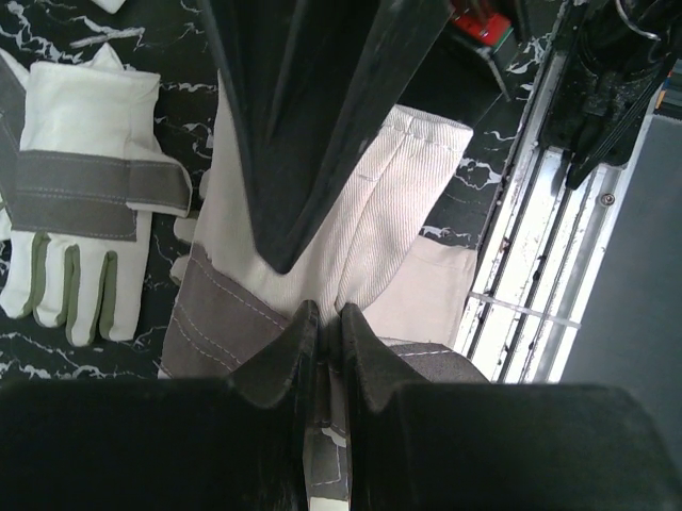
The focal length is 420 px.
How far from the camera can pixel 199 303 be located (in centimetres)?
19.1

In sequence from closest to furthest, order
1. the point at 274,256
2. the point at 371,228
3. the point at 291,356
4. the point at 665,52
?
the point at 291,356 < the point at 274,256 < the point at 371,228 < the point at 665,52

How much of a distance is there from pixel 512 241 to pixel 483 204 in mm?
38

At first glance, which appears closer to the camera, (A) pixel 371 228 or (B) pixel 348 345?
(B) pixel 348 345

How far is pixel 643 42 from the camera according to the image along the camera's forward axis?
0.963ft

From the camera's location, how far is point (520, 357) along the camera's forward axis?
339 millimetres

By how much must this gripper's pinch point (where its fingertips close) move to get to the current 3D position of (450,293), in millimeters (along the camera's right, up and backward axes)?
(97, -9, -193)

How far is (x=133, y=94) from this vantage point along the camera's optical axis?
387 millimetres

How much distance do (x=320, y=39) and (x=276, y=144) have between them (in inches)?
1.09

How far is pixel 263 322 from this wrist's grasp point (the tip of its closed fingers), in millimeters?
30

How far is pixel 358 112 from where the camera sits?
0.090 m

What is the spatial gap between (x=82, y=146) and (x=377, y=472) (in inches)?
16.76

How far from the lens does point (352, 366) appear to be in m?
0.090

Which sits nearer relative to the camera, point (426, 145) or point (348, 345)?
point (348, 345)

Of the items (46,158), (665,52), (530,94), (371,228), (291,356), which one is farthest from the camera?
(46,158)

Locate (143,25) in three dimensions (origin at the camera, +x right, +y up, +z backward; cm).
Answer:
(-18.7, 23.2, -40.8)

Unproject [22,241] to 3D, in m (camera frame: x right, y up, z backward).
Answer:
(-0.290, 0.017, -0.387)

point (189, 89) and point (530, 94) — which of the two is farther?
point (189, 89)

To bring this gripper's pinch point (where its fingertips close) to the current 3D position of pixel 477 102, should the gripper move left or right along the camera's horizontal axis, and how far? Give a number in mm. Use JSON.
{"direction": "right", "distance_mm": 58}

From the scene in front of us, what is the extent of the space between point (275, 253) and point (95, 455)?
3.43 inches

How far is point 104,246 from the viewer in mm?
381

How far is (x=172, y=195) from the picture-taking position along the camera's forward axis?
14.49 inches

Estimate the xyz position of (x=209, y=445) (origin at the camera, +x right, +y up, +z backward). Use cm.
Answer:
(-0.9, -1.4, -3.2)

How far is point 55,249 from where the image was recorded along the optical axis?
382mm

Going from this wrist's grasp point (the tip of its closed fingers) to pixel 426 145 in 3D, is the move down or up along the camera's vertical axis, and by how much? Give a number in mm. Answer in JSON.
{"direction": "up", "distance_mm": 56}

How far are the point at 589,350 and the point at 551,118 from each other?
0.193 m

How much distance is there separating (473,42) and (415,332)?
0.258m
